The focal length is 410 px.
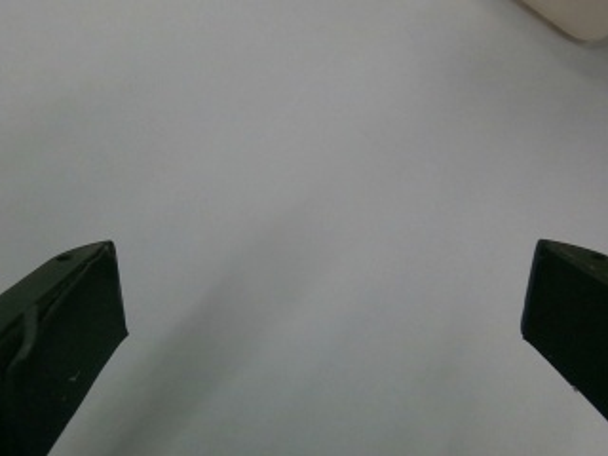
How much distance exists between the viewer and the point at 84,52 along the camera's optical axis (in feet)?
0.606

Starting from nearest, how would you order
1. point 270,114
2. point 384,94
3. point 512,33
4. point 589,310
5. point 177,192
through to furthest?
1. point 589,310
2. point 177,192
3. point 270,114
4. point 384,94
5. point 512,33

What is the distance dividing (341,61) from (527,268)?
0.143 m

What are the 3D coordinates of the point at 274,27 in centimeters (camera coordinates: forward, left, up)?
(22.7, 1.7, 11.2)

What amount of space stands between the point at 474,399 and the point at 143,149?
0.168 m

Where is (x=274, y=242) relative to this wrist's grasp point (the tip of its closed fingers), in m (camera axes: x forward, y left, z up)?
(0.056, 0.016, 0.001)

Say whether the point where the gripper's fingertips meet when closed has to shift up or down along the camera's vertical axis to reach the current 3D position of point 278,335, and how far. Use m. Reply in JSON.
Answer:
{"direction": "down", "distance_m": 0.033}

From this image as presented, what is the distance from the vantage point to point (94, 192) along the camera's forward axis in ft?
0.512

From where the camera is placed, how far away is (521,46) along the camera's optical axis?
0.286m

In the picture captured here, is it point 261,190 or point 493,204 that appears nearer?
point 261,190

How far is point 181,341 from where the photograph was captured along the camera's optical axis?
0.464 feet

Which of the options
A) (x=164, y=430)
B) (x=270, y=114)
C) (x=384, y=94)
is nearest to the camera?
(x=164, y=430)

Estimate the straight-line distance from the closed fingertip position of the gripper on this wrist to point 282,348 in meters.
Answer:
0.055

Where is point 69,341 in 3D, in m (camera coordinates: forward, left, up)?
(0.070, 0.041, -0.020)

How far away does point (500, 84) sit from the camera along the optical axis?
0.854ft

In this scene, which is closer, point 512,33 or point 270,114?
point 270,114

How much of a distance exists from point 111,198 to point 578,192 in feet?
0.786

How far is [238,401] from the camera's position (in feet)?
0.453

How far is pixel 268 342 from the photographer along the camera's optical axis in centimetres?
15.0

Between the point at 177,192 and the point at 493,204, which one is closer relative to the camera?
the point at 177,192

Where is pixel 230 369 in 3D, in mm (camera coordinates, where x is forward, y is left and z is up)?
(142, 26, -49)

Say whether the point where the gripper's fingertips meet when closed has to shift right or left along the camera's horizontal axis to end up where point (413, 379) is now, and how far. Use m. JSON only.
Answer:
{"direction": "right", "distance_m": 0.038}

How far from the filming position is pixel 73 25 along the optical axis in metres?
0.190

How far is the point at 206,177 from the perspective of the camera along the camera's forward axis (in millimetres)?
173

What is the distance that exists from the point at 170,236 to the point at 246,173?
1.73 inches

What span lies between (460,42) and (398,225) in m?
0.153

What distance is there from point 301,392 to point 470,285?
91 mm
